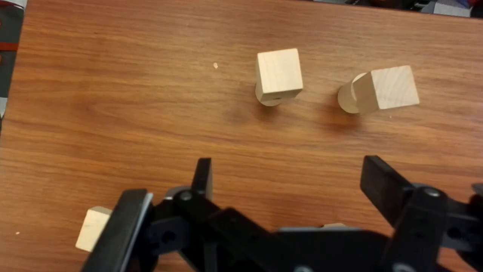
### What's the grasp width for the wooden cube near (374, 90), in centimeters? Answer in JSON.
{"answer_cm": 2.9}

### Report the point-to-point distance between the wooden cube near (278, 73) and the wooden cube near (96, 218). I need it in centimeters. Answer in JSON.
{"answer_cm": 17.4}

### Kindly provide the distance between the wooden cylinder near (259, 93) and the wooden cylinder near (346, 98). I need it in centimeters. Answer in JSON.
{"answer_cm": 7.9}

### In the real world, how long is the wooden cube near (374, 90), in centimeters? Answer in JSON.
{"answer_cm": 6.4}

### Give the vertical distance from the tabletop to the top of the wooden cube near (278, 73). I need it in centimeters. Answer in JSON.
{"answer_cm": 6.2}

